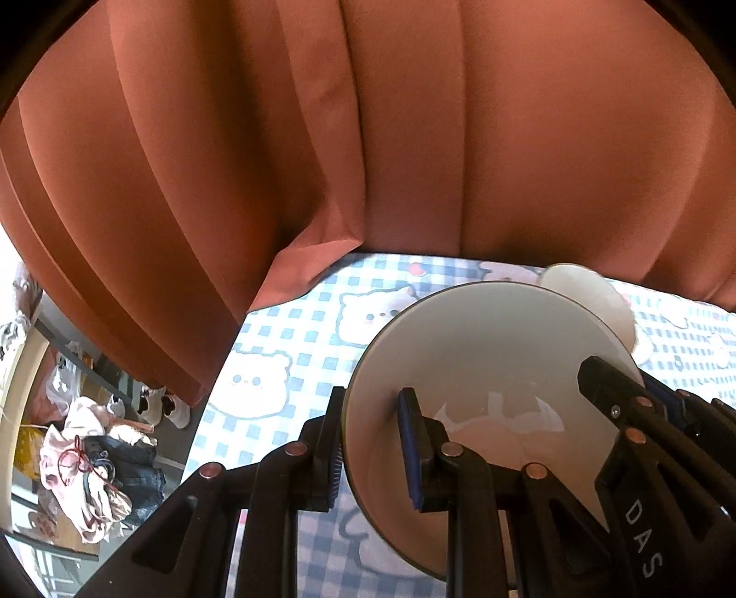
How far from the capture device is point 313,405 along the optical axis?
0.258 m

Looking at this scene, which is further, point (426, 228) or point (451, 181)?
point (426, 228)

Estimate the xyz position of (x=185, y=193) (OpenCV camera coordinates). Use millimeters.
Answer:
(-214, -148, 251)

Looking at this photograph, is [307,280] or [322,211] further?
[322,211]

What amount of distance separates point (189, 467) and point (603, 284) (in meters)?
0.481

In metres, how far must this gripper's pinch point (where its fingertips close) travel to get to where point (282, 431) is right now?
0.155

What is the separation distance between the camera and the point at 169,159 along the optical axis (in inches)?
8.31

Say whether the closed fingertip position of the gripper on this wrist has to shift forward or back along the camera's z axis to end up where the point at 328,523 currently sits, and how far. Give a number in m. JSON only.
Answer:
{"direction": "forward", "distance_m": 0.059}

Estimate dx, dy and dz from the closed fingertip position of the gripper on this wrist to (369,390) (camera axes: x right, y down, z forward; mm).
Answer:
(0, -8, -23)

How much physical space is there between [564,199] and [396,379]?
1.010 feet

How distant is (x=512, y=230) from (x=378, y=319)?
20.5cm

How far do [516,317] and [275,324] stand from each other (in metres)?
0.267

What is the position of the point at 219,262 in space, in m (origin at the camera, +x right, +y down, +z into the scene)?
(-0.208, -0.081, 0.345)

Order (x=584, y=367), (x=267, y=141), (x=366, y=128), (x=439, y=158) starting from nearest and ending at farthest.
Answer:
(x=584, y=367) < (x=366, y=128) < (x=439, y=158) < (x=267, y=141)

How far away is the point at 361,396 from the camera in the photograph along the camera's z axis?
10.4 centimetres

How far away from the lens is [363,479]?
87mm

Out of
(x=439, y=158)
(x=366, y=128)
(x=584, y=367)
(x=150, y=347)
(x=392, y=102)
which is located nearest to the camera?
(x=584, y=367)

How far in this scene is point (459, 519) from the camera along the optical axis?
51 mm

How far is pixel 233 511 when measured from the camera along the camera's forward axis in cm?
6.2

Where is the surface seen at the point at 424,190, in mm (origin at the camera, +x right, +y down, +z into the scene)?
(57, -140, 276)

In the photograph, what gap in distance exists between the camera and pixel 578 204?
25.4cm

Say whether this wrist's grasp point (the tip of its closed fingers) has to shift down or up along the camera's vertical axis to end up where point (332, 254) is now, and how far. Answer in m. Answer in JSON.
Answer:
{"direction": "up", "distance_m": 0.109}

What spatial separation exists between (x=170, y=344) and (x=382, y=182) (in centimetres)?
56.6

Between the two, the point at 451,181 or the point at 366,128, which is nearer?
the point at 366,128

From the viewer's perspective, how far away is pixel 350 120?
7.88 inches

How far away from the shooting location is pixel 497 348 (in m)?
0.134

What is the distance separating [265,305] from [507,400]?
29.3cm
